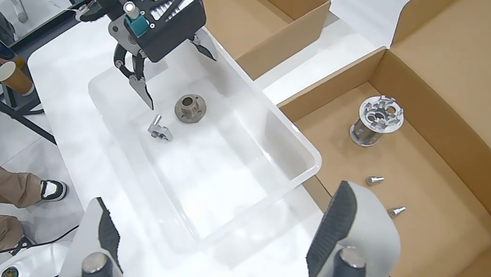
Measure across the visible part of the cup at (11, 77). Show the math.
Actual size ≈ 12.3 cm
Opposite edges: (0, 66), (28, 94)
Size in pixels = √((28 - 0)² + (94 - 66)²) = 40 px
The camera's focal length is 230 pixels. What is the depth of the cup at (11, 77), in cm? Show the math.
Depth = focal length × actual size / size in pixels = 230 × 12.3 / 40 = 70.7 cm
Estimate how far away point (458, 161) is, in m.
0.311
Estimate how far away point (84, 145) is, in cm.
40.8
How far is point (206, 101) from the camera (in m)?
0.411
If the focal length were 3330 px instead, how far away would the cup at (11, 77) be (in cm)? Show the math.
Depth = focal length × actual size / size in pixels = 3330 × 12.3 / 40 = 1024.0 cm
